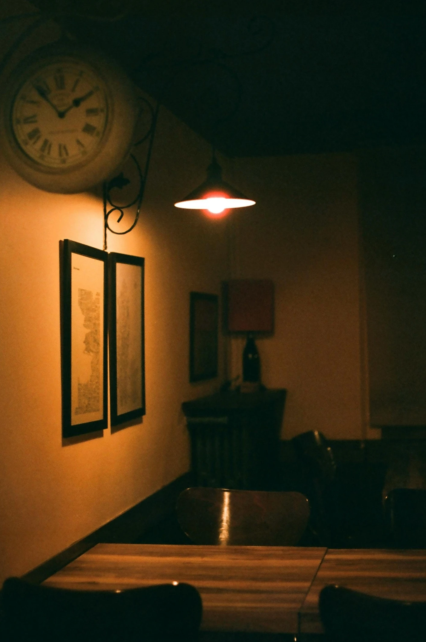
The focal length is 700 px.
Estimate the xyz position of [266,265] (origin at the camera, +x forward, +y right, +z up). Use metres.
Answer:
(5.55, 0.42, 0.44)

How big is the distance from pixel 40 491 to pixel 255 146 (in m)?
3.46

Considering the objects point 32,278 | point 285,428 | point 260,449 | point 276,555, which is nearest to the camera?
point 276,555

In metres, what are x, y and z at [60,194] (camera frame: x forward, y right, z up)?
(2.63, -0.58, 0.48)

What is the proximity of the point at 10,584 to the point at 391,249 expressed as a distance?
4399mm

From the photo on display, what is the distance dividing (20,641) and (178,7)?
96.0 inches

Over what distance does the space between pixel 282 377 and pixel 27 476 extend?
327 centimetres

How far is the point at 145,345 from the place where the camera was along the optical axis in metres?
3.73

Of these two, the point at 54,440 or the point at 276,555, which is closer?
the point at 276,555

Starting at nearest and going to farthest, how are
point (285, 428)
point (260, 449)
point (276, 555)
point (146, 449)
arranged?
point (276, 555)
point (146, 449)
point (260, 449)
point (285, 428)

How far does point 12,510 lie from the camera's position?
2.36 metres

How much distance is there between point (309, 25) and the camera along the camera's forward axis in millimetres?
3147

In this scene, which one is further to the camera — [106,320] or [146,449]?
[146,449]

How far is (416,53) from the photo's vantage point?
352 cm

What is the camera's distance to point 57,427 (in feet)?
8.80

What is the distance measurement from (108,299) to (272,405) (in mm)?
2210

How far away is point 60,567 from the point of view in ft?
8.69

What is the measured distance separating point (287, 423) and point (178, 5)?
11.3 ft

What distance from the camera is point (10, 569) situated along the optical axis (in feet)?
7.65

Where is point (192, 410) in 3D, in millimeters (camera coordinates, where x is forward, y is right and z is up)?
(4253, -123, -545)

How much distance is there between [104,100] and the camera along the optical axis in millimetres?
1904

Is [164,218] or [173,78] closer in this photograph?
[173,78]

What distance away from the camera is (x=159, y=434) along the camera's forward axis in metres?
3.88
